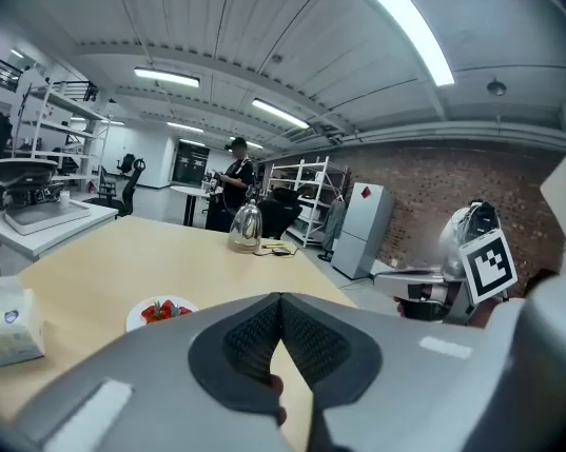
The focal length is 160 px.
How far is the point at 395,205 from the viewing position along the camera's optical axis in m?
2.360

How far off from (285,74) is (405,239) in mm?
3194

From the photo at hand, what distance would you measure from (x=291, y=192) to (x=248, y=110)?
332.1cm

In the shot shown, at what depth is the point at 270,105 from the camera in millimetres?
2342

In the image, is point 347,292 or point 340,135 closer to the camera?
point 347,292

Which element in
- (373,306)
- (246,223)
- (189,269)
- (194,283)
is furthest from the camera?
(373,306)

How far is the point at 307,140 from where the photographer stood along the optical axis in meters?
3.917

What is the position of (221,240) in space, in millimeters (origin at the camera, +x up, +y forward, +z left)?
(-74, 742, 297)

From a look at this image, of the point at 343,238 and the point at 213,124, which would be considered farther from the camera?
the point at 213,124

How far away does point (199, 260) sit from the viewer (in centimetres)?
51.7

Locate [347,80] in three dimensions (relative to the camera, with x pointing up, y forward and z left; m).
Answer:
(2.057, 1.675, -0.939)

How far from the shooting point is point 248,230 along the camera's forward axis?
0.659m

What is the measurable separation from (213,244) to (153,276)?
32.5 cm

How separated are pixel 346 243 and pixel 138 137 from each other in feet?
23.603

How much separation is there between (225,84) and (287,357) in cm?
373.7

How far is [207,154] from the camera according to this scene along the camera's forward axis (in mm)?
4868

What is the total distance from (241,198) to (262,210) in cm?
71.4

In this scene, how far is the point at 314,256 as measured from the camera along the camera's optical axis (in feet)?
10.031

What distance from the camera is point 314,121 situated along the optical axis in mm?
3229

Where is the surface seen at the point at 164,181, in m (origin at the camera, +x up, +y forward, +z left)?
(1.592, 4.866, 4.323)

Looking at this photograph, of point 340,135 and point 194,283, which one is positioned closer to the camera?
point 194,283

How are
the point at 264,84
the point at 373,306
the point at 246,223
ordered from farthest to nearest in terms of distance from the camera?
the point at 264,84 → the point at 373,306 → the point at 246,223

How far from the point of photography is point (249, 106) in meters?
3.104
